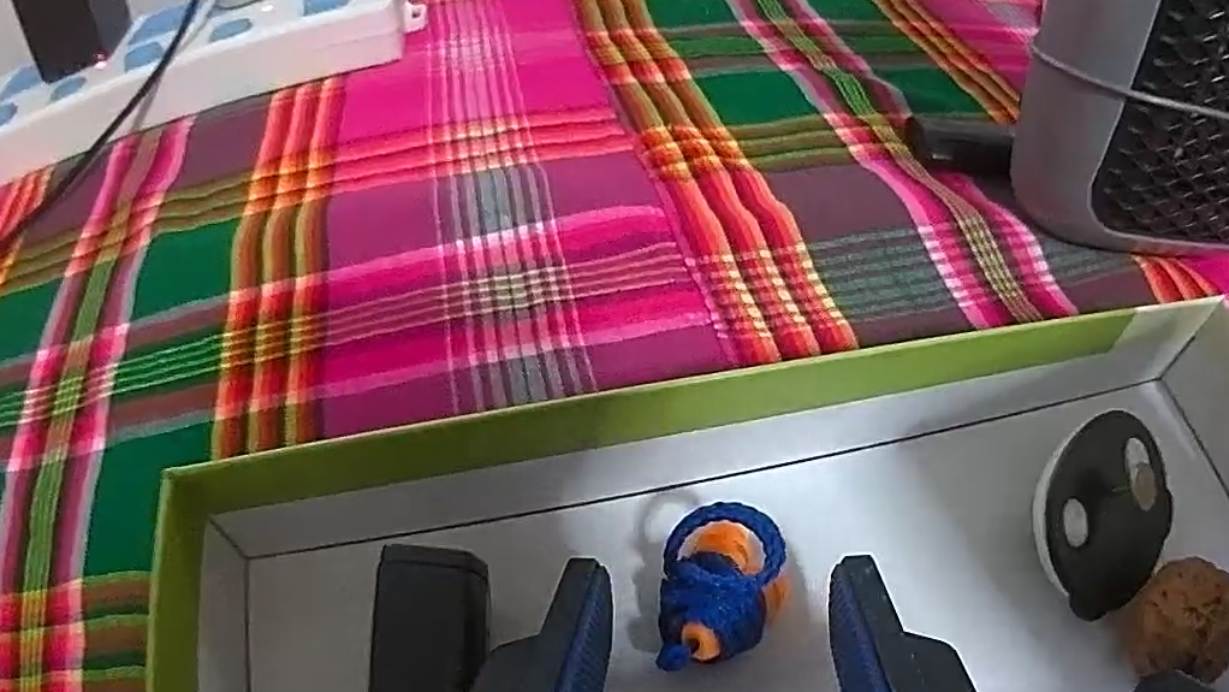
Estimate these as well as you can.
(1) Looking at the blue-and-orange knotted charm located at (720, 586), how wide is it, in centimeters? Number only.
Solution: 2.1
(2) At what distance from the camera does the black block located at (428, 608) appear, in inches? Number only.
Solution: 4.1
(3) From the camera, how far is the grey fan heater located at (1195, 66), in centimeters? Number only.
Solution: 15.3
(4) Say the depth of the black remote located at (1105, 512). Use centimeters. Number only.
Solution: 13.4
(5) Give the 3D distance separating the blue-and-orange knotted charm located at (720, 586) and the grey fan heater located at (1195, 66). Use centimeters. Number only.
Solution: 17.6
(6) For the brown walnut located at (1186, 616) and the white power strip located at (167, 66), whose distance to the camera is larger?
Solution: white power strip
